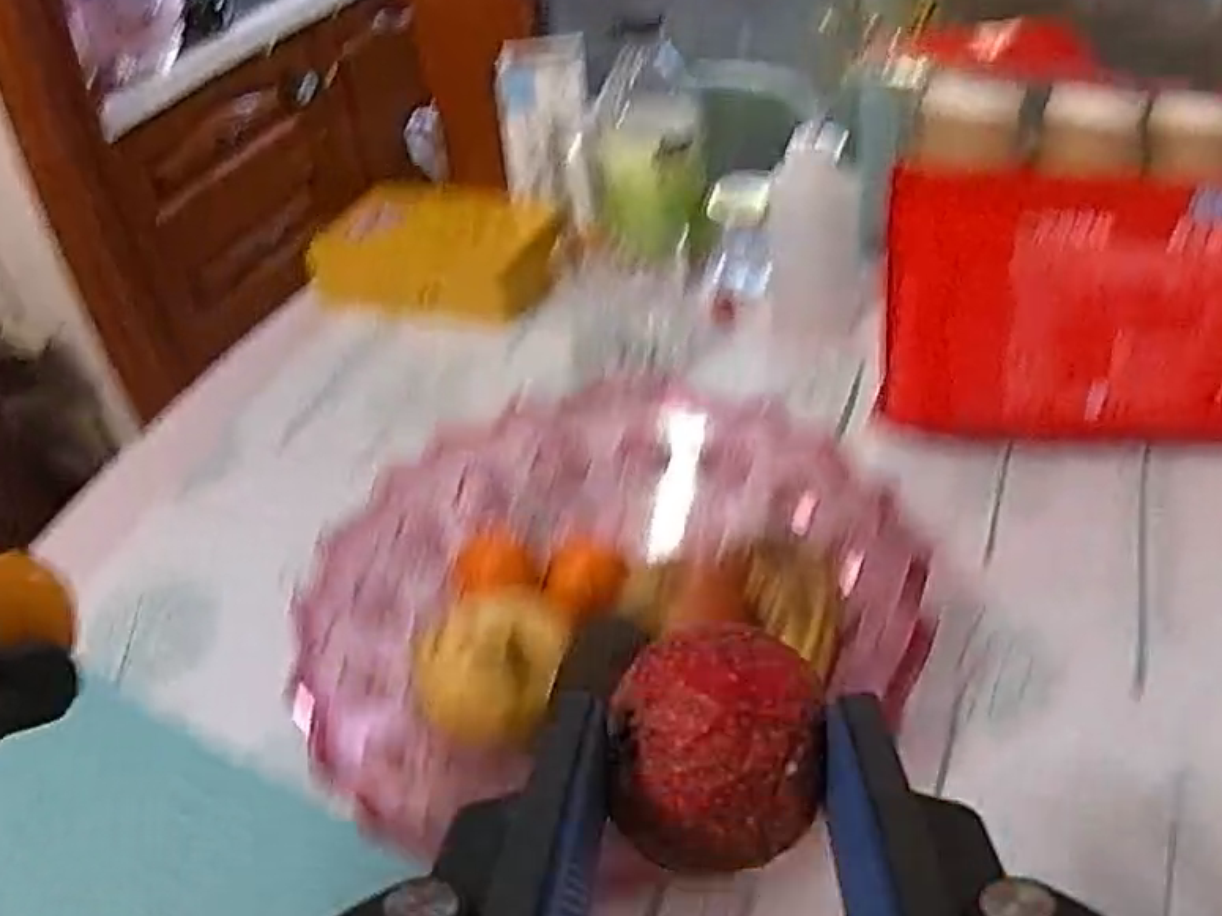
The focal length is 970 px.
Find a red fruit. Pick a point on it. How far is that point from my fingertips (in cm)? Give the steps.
Where the fingertips would meet: at (720, 734), depth ≈ 12.9 cm
Red fruit: at (722, 710), depth ≈ 11.3 cm
Forward = object depth − fingertip depth = 11.3 − 12.9 = -1.6 cm
Right of the fingertips ≈ 0.0 cm
Down from the fingertips ≈ -0.8 cm
Distance = √(forward² + right² + down²) = √((-1.6)² + 0.0² + (-0.8)²) = 1.8 cm
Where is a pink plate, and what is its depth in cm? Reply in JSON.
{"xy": [661, 469], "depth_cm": 49.7}
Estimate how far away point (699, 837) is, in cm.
11.2
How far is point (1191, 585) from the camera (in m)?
0.463
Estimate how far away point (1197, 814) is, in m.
0.370
